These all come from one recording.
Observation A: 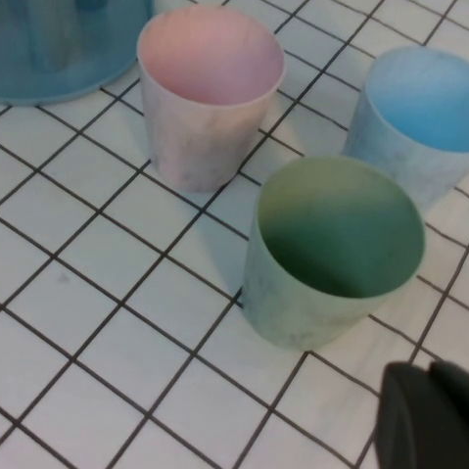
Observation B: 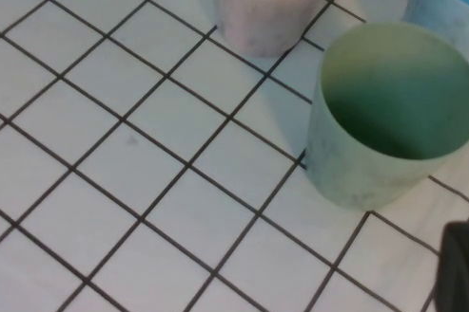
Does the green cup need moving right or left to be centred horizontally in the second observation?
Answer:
Left.
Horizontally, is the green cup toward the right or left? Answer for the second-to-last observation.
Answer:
Right.
